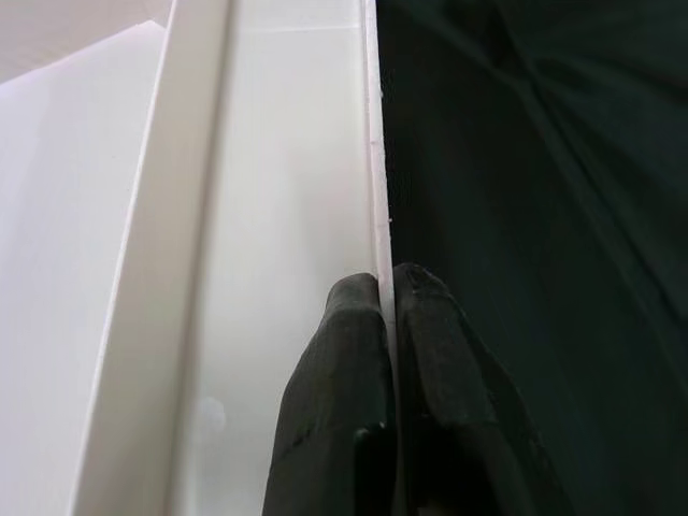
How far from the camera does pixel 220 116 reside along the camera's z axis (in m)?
0.188

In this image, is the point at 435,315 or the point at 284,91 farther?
the point at 284,91

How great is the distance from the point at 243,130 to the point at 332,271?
79 mm

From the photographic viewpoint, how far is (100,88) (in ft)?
0.748

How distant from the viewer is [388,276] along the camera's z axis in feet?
0.291

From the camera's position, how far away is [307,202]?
0.161 m

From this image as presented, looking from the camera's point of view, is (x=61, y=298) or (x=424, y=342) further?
(x=61, y=298)

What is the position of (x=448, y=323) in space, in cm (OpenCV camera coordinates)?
(1.6, 1.0, 6.9)

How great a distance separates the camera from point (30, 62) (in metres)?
0.238

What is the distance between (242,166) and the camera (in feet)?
0.572

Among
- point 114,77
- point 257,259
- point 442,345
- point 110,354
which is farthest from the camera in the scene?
point 114,77

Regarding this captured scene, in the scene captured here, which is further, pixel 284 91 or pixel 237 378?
pixel 284 91

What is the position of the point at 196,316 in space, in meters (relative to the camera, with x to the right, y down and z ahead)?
(-0.051, 0.020, 0.147)

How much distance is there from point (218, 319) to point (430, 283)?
8.8 cm

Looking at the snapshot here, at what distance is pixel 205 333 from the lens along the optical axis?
14.3 cm

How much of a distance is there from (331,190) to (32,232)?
0.139 meters

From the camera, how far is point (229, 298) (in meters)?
0.149

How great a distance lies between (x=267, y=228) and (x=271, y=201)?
0.038 feet

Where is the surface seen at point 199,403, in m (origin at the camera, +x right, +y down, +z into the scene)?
(-0.046, 0.045, 0.133)

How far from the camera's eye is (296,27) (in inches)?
8.02

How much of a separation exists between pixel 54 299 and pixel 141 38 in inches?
5.62

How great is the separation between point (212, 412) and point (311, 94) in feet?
0.432

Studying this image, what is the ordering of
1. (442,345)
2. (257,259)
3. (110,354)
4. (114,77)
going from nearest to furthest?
(442,345) → (110,354) → (257,259) → (114,77)
